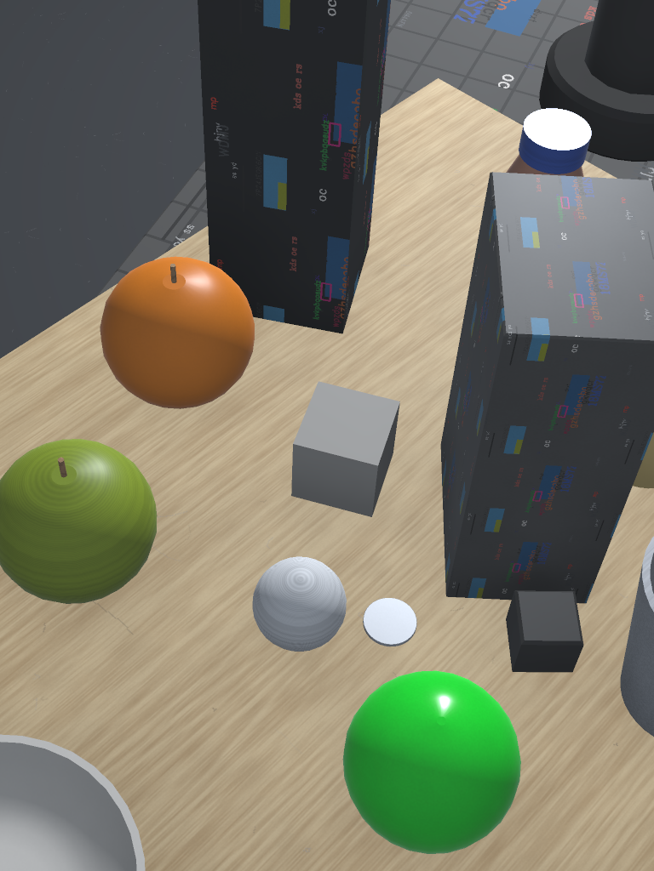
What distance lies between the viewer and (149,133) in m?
1.948

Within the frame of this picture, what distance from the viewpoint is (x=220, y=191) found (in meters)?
0.587

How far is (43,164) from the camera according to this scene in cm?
188.9

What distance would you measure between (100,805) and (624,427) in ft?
0.794

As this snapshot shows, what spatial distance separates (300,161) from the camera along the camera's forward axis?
0.563 m

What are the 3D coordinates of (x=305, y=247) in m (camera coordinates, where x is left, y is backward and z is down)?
(0.011, -0.603, -0.093)

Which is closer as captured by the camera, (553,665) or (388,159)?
(553,665)

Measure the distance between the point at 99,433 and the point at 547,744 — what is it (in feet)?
0.843

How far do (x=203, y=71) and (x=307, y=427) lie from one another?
0.164 m

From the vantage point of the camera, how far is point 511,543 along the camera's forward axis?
1.674 ft

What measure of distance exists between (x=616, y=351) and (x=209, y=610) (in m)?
0.218

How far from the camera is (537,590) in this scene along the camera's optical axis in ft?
1.765

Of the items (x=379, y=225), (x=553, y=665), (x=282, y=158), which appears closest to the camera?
(x=553, y=665)

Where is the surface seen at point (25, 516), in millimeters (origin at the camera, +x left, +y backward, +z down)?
(122, -491, 33)

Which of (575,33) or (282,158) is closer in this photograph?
(282,158)

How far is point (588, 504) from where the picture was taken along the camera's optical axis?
1.598 feet

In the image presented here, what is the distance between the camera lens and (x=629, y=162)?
74.8 centimetres
